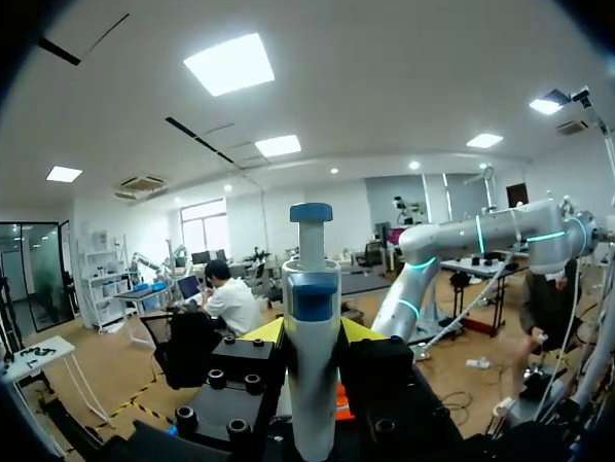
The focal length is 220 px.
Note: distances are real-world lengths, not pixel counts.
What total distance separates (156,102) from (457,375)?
354.0 cm

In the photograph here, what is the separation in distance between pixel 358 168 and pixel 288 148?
194.4cm

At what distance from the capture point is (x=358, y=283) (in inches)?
80.56

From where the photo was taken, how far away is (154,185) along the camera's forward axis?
11.291 ft

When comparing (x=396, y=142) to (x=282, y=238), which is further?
(x=282, y=238)

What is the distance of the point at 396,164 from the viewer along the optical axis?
4.331 metres

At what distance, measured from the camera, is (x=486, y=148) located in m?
3.325

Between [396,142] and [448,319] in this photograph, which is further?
[396,142]

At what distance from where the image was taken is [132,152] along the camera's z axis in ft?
6.695

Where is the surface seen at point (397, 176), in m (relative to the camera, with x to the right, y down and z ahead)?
(2.412, -1.481, 5.408)

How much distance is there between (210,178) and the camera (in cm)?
388.7

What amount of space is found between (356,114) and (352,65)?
939 millimetres

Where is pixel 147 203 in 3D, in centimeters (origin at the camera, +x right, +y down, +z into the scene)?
(-405.4, -73.9, 443.1)

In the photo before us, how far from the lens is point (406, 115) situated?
235.7 centimetres

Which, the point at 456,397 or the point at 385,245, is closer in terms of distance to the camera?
the point at 456,397

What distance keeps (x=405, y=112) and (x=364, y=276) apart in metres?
2.099

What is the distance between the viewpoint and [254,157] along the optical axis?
3446mm
